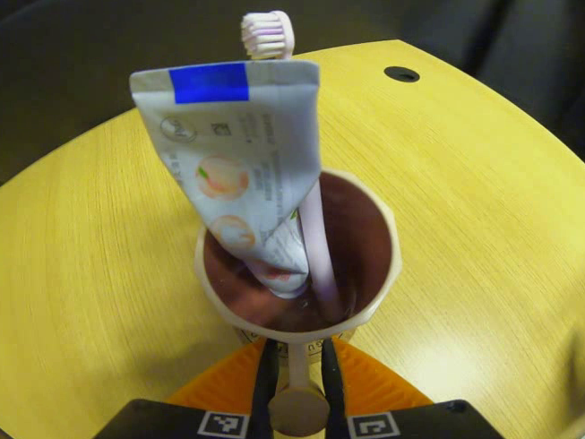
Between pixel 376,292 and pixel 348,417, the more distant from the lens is pixel 376,292.
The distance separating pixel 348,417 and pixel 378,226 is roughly 8.4 centimetres.
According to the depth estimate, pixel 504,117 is 26.7 centimetres from the camera.
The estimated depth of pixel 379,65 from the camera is 34.9 centimetres.
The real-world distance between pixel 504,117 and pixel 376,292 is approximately 33.8 centimetres.
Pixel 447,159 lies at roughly 24.9 centimetres from the camera.
